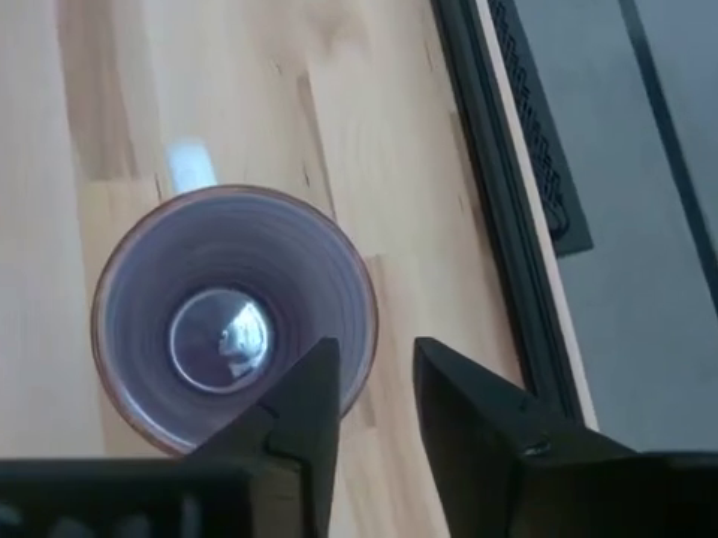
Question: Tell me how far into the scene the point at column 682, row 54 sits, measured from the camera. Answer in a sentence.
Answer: That's 1836 millimeters.

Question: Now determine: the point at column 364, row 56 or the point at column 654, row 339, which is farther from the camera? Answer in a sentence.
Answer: My answer is the point at column 654, row 339.

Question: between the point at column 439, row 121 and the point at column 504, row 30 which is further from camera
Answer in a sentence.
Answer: My answer is the point at column 504, row 30.

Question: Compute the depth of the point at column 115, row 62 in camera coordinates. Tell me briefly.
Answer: 249 millimeters.

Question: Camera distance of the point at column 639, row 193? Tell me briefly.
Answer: Looks like 1618 millimeters.

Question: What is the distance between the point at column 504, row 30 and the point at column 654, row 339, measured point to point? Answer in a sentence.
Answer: My estimate is 1171 millimeters.

